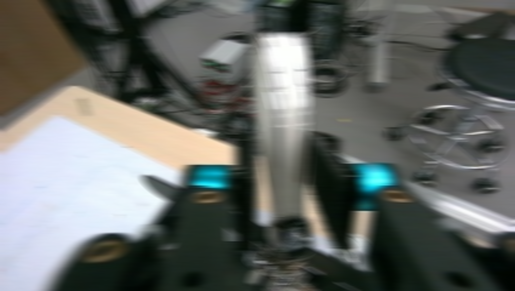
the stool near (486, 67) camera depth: 0.76m.
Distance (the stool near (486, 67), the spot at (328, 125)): 0.62m.
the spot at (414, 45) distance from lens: 1.62m.
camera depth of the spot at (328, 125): 1.27m.
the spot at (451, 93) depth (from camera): 1.34m.
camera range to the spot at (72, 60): 1.68m.
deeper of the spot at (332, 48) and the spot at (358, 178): The spot at (332, 48).
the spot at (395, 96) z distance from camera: 1.36m.
